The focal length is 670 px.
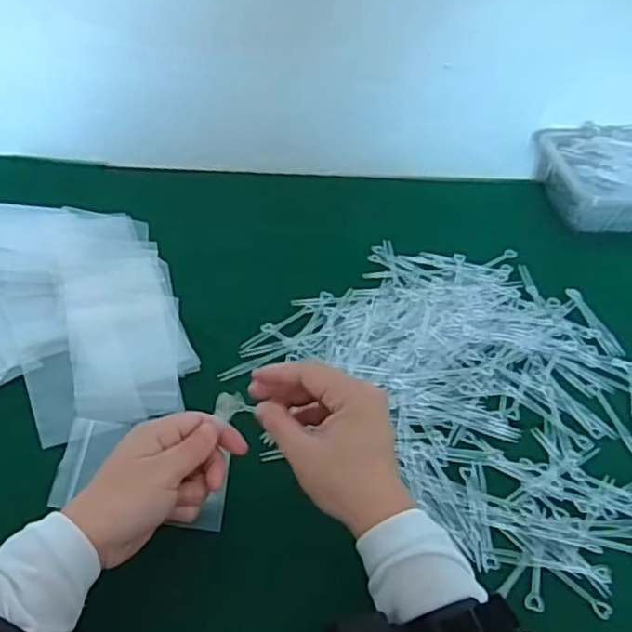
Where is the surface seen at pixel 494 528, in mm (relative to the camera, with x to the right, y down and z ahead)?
(124, 154, 473)

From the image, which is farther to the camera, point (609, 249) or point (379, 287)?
point (609, 249)

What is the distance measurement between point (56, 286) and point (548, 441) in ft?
1.41

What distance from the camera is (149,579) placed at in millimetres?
479

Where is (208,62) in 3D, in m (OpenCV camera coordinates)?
(-0.130, -0.278, 0.829)

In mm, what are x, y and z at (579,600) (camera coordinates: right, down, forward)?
(174, 193, 443)

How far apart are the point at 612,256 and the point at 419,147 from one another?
23.6 cm

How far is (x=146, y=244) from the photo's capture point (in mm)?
633

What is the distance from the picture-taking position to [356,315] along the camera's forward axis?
61.1 cm

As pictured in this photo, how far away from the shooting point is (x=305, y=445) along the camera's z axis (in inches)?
15.87

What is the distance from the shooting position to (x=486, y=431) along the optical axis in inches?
21.19

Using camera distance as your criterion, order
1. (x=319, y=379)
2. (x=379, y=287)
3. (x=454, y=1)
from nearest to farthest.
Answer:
(x=319, y=379), (x=379, y=287), (x=454, y=1)

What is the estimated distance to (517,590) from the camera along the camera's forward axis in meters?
0.44

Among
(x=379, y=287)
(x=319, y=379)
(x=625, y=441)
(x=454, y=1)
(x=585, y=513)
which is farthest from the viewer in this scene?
(x=454, y=1)

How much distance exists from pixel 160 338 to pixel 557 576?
13.65 inches

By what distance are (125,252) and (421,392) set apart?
291 mm

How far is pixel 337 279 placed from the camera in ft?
2.17

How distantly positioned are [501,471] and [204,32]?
23.48 inches

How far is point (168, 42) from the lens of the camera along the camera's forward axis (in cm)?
82.6

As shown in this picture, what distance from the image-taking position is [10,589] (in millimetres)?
326

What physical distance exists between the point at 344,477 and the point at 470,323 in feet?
0.87

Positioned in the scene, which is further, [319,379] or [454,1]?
[454,1]
